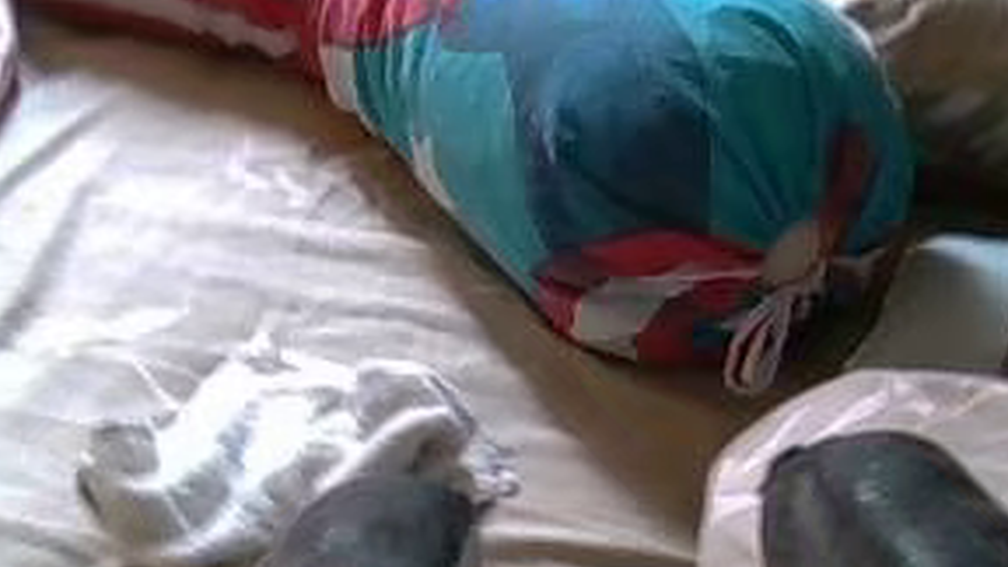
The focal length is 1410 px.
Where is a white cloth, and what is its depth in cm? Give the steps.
Location: (197, 488)
Edges: (86, 493), (459, 399)
Span in pixels = sqrt((459 - 86)^2 + (493 - 399)^2) = 385 px
Actual span: about 18.0 cm
Distance = focal length * actual span / span in pixels = 1410 * 18.0 / 385 = 65.9 cm
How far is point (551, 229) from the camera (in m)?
0.713
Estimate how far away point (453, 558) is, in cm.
8.2
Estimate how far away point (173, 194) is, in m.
0.903
